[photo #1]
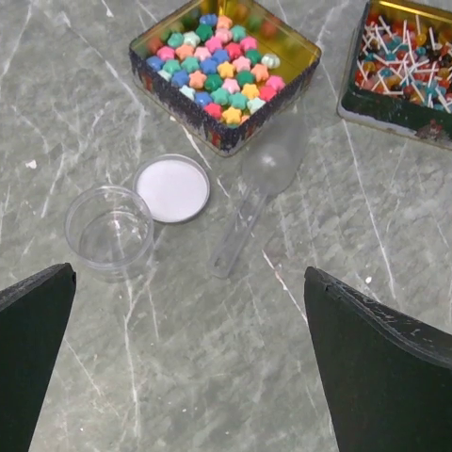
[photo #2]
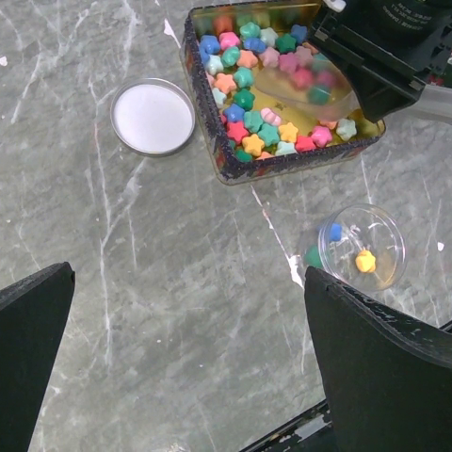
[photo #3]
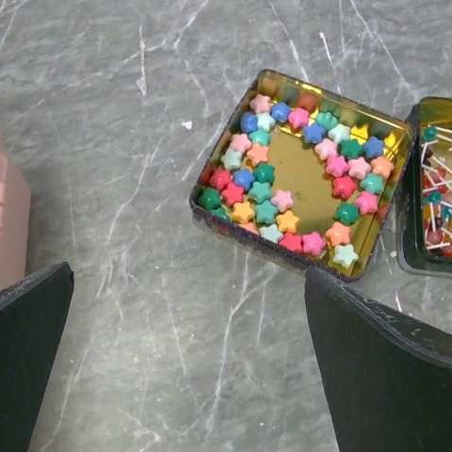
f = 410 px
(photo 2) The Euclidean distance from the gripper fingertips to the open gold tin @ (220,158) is 257 mm.
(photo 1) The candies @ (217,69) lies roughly 426 mm from the fingertips.
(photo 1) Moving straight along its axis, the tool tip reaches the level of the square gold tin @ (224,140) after 283 mm.
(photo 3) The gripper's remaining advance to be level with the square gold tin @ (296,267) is 135 mm.
